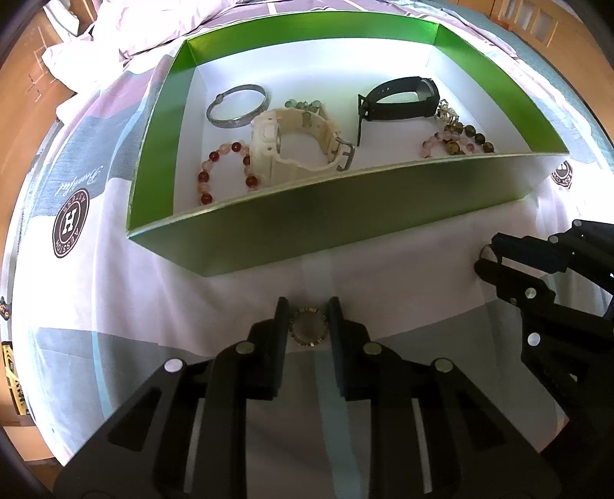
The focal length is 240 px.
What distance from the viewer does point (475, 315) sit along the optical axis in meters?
0.118

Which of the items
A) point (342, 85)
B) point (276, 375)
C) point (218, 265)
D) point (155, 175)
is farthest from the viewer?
point (342, 85)

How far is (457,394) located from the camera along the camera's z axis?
0.167ft

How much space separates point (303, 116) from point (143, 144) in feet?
0.353

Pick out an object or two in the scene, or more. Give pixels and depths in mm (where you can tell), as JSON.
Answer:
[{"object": "red bead bracelet", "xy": [226, 172]}, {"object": "small gold beaded ring", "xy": [308, 326]}, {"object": "cream watch", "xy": [295, 141], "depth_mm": 164}, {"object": "silver bangle", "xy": [238, 105]}, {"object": "green box", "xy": [307, 230], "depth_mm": 103}, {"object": "black watch band", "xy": [399, 97]}]

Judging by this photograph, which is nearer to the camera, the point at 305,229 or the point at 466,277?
the point at 305,229

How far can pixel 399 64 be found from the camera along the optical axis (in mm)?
202

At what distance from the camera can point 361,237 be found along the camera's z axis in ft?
0.429

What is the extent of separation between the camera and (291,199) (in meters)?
0.076

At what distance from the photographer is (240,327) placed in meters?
0.123

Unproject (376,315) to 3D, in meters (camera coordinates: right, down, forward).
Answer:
(0.039, 0.040, 0.123)

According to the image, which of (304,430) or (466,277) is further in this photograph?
(466,277)

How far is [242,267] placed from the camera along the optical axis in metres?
0.129

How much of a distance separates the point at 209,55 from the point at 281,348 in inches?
9.63

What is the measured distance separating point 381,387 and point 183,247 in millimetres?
88

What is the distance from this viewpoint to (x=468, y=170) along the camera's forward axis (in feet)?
0.265

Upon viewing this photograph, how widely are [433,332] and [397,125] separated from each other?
159mm

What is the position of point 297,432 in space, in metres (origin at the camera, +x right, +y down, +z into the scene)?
(-0.005, 0.105, 0.101)
